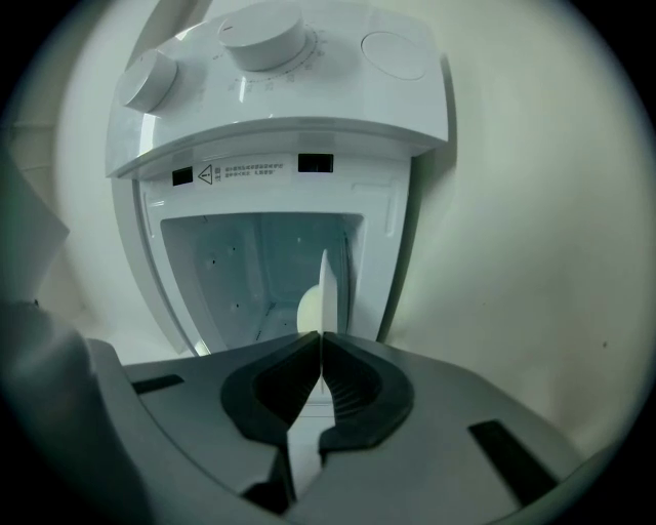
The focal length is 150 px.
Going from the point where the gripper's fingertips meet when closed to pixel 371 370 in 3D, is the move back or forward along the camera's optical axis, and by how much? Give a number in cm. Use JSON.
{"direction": "back", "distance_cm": 4.3}

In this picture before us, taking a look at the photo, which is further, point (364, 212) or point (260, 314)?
point (260, 314)

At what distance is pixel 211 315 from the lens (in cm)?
16.9

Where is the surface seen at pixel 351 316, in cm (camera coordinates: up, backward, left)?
(-5.7, -14.8, -2.3)

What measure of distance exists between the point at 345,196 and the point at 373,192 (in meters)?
0.019

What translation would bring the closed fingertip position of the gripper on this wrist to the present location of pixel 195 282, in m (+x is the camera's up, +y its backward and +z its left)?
(0.027, -0.036, 0.143)

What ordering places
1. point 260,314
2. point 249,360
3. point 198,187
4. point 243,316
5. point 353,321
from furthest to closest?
point 260,314 > point 243,316 > point 353,321 > point 198,187 > point 249,360

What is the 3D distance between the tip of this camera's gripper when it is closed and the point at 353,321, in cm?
4.9

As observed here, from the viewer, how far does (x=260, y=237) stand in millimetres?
361

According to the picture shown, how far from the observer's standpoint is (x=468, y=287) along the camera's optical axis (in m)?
0.070

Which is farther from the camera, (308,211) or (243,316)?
(243,316)

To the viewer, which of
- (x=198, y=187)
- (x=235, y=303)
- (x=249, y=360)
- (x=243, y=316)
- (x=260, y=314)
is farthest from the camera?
(x=260, y=314)

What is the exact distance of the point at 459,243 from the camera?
77 mm

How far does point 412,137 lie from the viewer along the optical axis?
6.1cm

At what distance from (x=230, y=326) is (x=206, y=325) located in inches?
3.08

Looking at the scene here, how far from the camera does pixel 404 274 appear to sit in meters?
0.140

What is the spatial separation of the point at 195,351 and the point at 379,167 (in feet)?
0.978

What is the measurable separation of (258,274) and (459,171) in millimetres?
412

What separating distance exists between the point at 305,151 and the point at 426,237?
0.107 metres

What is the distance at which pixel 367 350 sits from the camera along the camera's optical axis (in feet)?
0.259

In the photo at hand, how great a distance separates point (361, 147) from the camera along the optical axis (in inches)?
3.15

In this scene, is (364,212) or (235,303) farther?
(235,303)

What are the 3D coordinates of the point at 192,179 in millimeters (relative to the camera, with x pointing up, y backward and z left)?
(59, -85, 100)

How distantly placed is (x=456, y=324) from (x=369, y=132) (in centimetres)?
12.2

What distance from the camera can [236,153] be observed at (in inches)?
3.09

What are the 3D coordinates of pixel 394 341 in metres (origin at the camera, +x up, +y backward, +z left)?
(-0.093, -0.155, -0.075)

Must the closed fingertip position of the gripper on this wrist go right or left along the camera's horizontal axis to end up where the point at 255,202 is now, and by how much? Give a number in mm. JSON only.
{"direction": "left", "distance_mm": 42}
